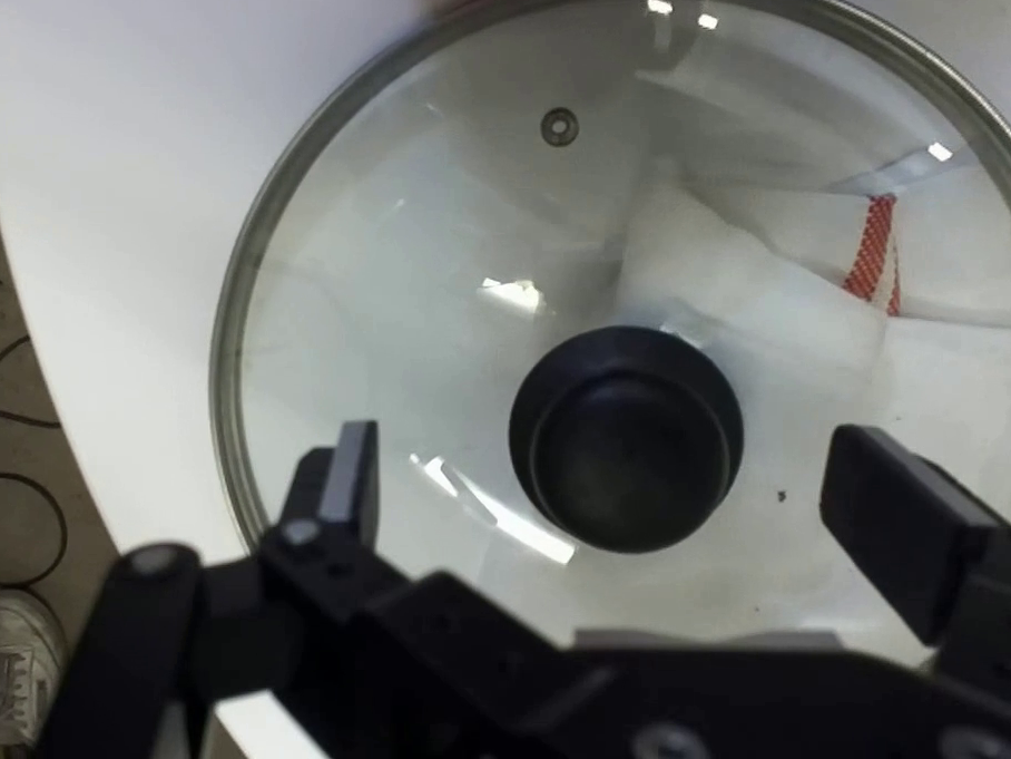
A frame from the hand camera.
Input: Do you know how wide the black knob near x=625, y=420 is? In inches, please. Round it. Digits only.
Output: 2
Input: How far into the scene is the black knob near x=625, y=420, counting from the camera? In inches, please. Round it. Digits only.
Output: 8
